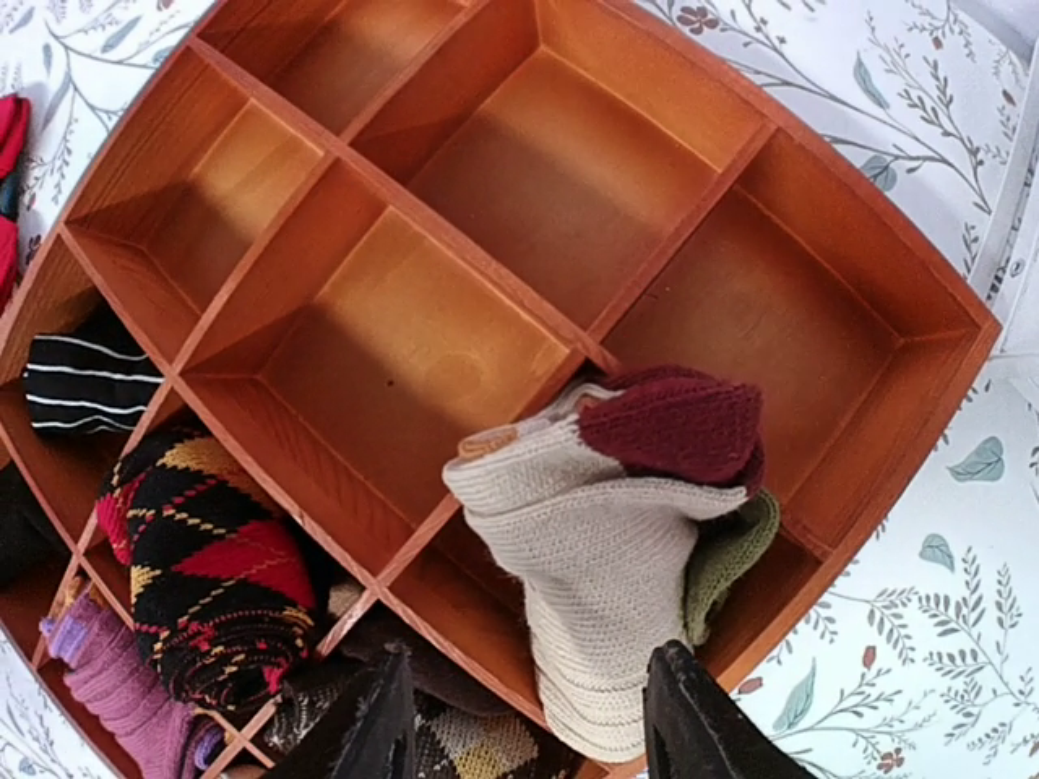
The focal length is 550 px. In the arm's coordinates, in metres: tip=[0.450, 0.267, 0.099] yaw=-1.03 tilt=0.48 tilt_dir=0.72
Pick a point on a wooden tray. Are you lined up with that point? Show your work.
Wooden tray: pixel (958, 348)
Spot straight below the gripper: (541, 611)
Gap right in the picture: about 0.123 m
Gap up in the picture: about 0.061 m
Picture right, in the arm's axes = (cos(yaw), sin(yaw)) = (cos(-1.03), sin(-1.03)) = (0.515, -0.857)
Picture up, in the arm's axes = (-sin(yaw), cos(yaw)) = (0.857, 0.515)
Move = gap right * picture right + gap up * picture up = 0.123 * (0.515, -0.857) + 0.061 * (0.857, 0.515) = (0.116, -0.074) m
Target = tip + move = (0.450, 0.267) + (0.116, -0.074) = (0.566, 0.193) m
Length of the move = sqrt(0.116^2 + (-0.074)^2) = 0.138 m
Lined up (within 0.02 m)? 0.138 >= 0.02, so no
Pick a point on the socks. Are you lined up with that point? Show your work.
Socks: pixel (593, 536)
Spot straight below the gripper: (541, 611)
Gap right in the picture: about 0.012 m
Gap up in the picture: about 0.020 m
Picture right, in the arm's axes = (cos(yaw), sin(yaw)) = (cos(-1.03), sin(-1.03)) = (0.515, -0.857)
Picture up, in the arm's axes = (-sin(yaw), cos(yaw)) = (0.857, 0.515)
Move = gap right * picture right + gap up * picture up = 0.012 * (0.515, -0.857) + 0.020 * (0.857, 0.515) = (0.023, 0.000) m
Target = tip + move = (0.450, 0.267) + (0.023, 0.000) = (0.473, 0.267) m
Length of the move = sqrt(0.023^2 + 0.000^2) = 0.023 m
Lined up (within 0.02 m)? 0.023 >= 0.02, so no
